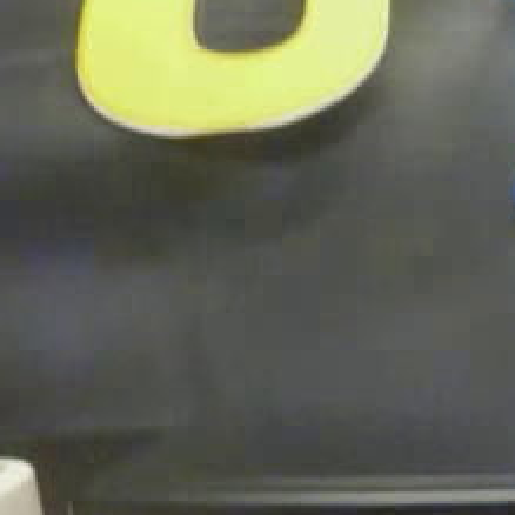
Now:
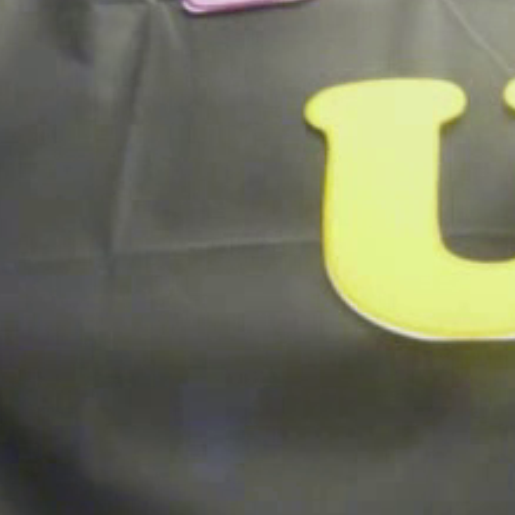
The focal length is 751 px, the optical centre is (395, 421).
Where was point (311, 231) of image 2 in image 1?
[66, 48]
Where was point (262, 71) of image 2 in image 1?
out of view
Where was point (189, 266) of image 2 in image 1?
out of view
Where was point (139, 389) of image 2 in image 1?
out of view
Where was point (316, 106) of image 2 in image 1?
out of view
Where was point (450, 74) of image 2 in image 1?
out of view
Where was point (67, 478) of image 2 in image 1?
out of view
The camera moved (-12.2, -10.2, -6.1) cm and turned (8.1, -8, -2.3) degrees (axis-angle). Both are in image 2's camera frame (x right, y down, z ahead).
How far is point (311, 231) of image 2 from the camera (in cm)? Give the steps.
Same point in image 1: (66, 48)
Lens distortion: too large to triangulate
Estimated depth ≈ 71.3 cm
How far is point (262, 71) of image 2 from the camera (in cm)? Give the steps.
Same point in image 1: out of view, so can't triangulate
Estimated depth ≈ 75.7 cm
